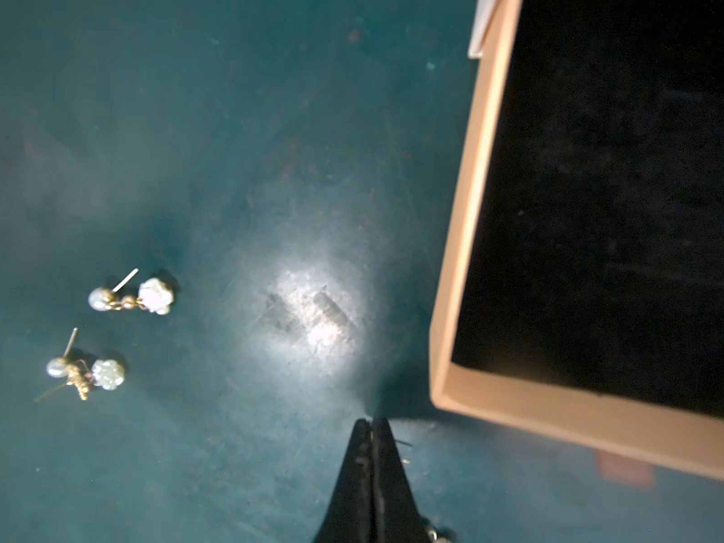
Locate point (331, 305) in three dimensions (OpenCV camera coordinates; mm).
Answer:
(-10, 11, 102)

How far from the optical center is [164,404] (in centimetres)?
12.7

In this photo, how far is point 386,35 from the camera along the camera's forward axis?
0.264 ft

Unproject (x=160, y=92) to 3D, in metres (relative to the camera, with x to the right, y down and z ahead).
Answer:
(-0.063, -0.052, 0.094)

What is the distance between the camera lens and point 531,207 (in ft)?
0.27

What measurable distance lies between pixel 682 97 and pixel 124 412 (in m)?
0.21

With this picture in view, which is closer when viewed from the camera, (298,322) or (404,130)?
(404,130)

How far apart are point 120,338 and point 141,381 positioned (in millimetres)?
19

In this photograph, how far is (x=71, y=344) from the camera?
0.416ft

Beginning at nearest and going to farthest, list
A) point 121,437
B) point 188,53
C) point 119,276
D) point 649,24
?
point 649,24 < point 188,53 < point 119,276 < point 121,437

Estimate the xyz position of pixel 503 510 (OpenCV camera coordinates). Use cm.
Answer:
(5.1, 8.0, 11.1)

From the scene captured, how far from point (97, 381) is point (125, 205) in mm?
73

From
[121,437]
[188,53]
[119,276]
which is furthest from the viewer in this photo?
[121,437]

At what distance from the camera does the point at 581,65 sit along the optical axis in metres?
0.07

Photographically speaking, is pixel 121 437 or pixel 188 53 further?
pixel 121 437

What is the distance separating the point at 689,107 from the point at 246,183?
0.12 metres

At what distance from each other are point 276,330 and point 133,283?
0.192 ft

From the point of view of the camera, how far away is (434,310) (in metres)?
0.10

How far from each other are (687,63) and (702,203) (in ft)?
0.10

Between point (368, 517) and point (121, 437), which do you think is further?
point (121, 437)

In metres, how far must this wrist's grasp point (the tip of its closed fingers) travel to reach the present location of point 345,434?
0.02

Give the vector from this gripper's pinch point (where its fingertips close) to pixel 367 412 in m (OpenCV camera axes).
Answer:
(-0.002, -0.003, 0.016)

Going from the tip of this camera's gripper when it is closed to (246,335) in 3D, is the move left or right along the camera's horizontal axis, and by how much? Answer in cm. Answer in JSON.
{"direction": "left", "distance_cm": 4.6}

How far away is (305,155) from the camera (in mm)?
92

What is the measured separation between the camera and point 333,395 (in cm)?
11.1

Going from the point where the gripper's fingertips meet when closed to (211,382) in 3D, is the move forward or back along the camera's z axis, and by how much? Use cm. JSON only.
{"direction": "forward", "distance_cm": 2.5}

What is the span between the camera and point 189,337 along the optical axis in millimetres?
116
